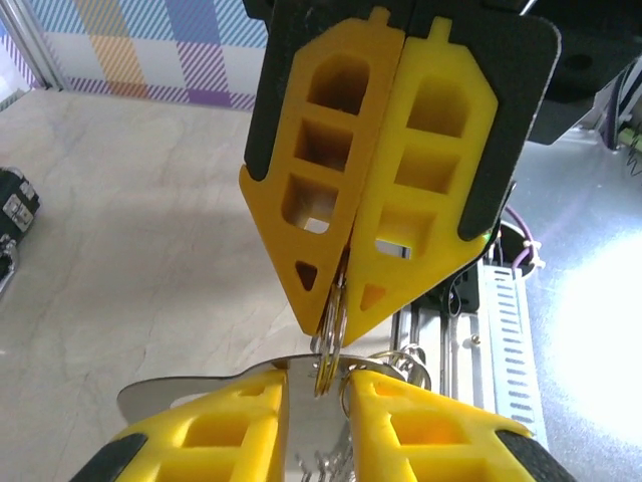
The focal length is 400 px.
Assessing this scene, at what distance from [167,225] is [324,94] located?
464 mm

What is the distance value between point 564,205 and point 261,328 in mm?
424

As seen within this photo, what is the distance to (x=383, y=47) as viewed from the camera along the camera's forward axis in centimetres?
7.1

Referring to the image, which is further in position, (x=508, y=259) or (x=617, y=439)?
(x=508, y=259)

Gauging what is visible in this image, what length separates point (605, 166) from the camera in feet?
1.872

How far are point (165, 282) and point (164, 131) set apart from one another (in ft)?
1.029

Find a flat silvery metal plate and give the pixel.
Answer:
(192, 386)

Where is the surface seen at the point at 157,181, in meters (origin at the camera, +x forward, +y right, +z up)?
(0.561, -0.225, 0.087)

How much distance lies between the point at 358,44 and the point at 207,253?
42.5 centimetres

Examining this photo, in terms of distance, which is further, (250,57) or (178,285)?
(250,57)

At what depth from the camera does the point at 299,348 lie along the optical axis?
389 millimetres

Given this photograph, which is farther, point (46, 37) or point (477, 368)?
point (46, 37)

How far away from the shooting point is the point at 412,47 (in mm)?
71

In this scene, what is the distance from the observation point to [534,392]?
36.0cm

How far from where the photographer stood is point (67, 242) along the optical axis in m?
0.484

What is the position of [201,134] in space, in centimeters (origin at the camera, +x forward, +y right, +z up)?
(63.8, -18.6, 17.6)

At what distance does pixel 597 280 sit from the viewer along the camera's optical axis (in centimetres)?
43.8

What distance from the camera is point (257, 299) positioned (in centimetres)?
42.8
